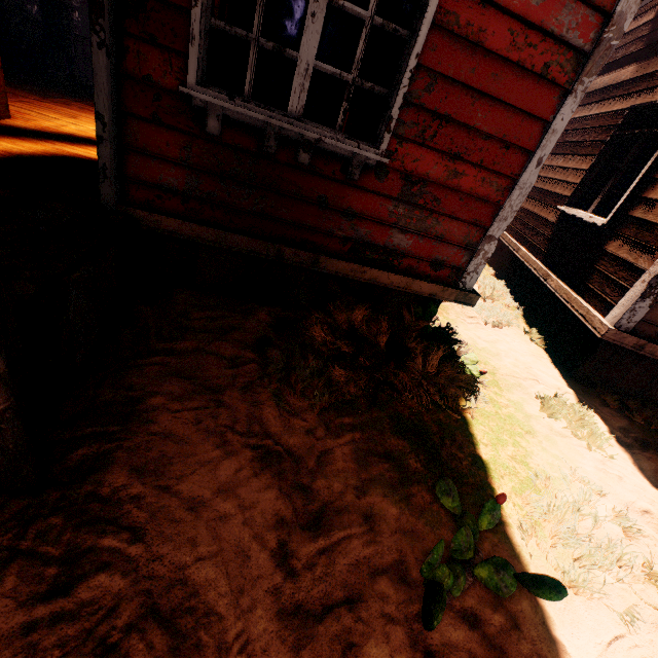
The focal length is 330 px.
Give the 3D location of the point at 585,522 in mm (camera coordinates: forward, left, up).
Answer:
(2229, -1738, -1313)

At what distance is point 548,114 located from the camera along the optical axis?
252 cm

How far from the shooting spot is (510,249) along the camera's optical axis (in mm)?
7230

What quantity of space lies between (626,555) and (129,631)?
280 centimetres

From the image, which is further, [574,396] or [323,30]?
[323,30]

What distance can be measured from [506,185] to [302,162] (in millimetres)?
1735

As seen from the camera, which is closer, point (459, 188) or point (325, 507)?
point (325, 507)

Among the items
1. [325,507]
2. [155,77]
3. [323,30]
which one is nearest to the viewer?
[325,507]

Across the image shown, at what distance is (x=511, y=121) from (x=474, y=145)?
30 centimetres

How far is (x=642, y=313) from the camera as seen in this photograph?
11.2 ft

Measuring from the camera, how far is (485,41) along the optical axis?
7.28ft

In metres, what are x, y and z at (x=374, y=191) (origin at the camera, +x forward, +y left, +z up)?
(2.68, -0.37, 1.12)

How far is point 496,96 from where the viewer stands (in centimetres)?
240

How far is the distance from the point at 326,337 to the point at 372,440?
0.82m

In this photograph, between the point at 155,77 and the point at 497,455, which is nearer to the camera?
the point at 155,77

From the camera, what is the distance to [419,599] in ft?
4.99

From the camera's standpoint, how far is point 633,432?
11.1ft

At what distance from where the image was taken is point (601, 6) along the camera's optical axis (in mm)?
2186

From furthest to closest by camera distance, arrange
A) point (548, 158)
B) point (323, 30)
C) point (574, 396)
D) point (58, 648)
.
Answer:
point (323, 30)
point (548, 158)
point (574, 396)
point (58, 648)

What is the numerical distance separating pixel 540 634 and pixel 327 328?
7.01 ft

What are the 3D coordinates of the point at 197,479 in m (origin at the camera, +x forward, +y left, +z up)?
(1.66, 0.66, -0.76)

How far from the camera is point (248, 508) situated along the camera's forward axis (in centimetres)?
163

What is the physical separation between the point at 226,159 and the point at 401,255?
1.66 m
